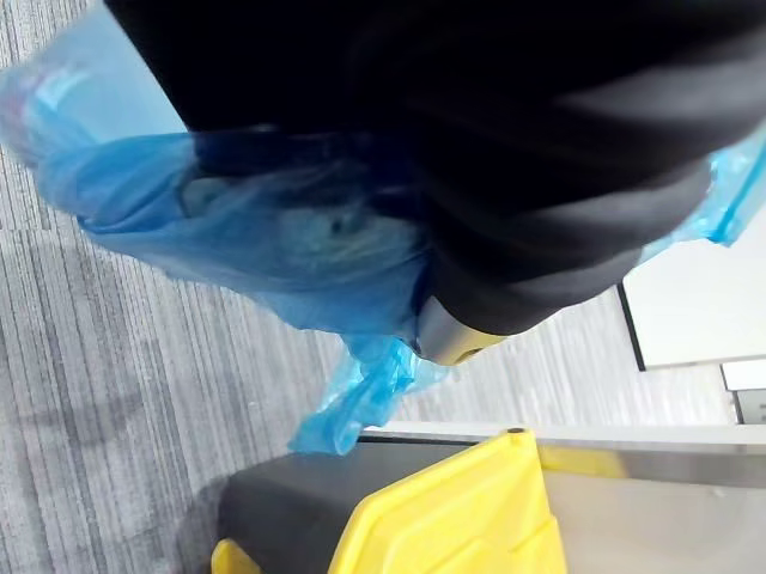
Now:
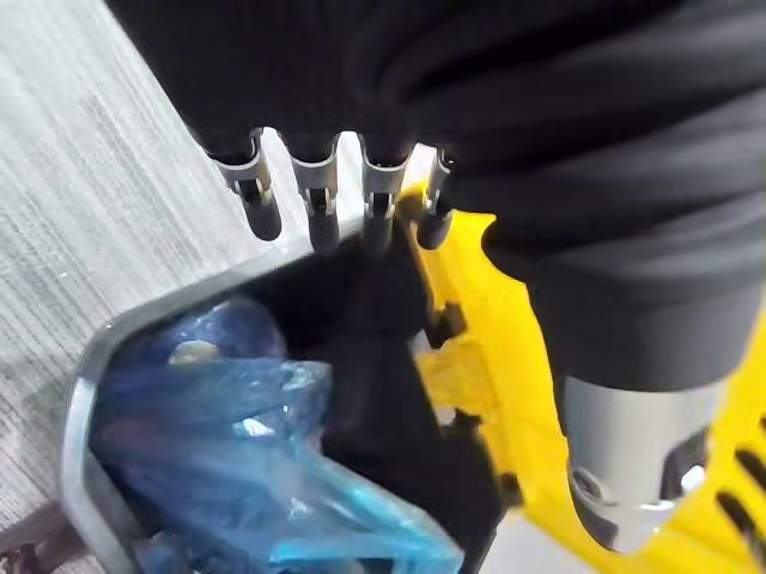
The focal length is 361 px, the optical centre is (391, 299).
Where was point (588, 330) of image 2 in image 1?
on the gripper
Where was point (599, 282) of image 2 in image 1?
on the gripper
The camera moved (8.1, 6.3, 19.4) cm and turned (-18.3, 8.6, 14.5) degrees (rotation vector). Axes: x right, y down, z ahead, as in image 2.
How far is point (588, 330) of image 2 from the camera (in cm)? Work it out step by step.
In image 1: it moves with the camera, so can't triangulate
Depth ≈ 8.8 cm
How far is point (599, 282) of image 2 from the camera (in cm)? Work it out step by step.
In image 1: it moves with the camera, so can't triangulate
Depth ≈ 7.5 cm
